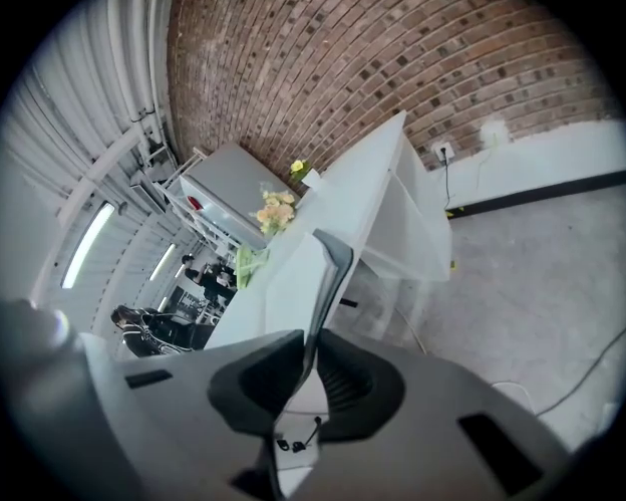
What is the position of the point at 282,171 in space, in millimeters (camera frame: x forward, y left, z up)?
(1266, 274, 715)

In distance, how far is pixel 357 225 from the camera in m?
0.211

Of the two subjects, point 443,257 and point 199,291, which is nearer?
point 443,257

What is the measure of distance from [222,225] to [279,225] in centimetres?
102.4

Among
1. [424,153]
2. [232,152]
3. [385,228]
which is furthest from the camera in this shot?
[232,152]

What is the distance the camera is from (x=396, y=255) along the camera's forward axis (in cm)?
68.9

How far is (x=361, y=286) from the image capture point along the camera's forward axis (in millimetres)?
1090

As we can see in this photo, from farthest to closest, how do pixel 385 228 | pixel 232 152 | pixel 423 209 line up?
pixel 232 152 > pixel 385 228 > pixel 423 209

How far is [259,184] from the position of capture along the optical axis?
3.788ft

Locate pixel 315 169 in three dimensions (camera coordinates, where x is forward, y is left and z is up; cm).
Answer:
(110.6, -2.0, 63.5)

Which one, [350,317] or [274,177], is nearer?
[350,317]

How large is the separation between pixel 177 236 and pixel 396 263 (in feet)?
19.222

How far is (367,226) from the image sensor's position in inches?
8.21

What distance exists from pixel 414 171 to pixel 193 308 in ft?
22.217

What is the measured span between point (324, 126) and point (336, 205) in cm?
80.8

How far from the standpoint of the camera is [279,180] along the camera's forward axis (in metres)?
1.259

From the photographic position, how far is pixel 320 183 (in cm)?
68.3

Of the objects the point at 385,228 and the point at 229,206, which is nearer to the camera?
the point at 385,228

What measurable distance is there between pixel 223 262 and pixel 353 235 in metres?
6.684

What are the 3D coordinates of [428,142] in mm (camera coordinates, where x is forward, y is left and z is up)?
(586, -607, 572)

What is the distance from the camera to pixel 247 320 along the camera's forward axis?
29.0cm

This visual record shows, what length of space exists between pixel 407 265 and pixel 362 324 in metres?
0.465

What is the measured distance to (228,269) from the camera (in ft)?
17.110
